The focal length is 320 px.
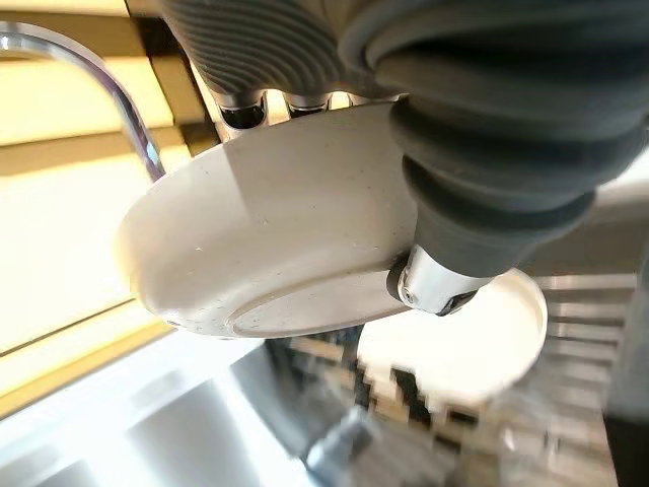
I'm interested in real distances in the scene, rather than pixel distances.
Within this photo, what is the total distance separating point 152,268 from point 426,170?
0.101 metres

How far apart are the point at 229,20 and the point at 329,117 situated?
32 mm

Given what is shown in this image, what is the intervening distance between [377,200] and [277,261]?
0.124 ft

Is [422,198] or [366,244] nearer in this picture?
[422,198]

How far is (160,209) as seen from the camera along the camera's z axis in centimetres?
10.8

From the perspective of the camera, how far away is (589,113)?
45mm

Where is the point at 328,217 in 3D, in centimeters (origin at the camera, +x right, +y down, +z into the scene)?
(-0.1, -1.4, 9.7)

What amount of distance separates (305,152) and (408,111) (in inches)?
1.44

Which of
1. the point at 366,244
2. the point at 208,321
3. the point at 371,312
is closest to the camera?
the point at 366,244

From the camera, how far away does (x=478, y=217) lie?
0.218ft

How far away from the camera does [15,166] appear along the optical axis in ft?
1.609

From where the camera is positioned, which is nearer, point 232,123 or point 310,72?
point 310,72

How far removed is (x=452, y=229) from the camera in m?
0.073

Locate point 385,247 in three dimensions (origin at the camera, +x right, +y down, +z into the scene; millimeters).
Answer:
(17, -5, 102)

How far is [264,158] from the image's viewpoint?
94 mm

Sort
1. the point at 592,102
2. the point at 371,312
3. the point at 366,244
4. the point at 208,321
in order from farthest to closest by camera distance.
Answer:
the point at 371,312 → the point at 208,321 → the point at 366,244 → the point at 592,102

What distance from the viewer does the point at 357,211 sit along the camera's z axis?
9.6 centimetres

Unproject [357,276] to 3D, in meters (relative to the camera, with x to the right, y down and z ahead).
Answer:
(0.009, 0.005, 0.112)

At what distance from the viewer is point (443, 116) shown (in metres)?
0.056

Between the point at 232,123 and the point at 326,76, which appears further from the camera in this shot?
the point at 232,123

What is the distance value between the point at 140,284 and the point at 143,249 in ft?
0.062

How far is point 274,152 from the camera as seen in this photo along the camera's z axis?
0.305ft

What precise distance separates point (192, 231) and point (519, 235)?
0.093 meters
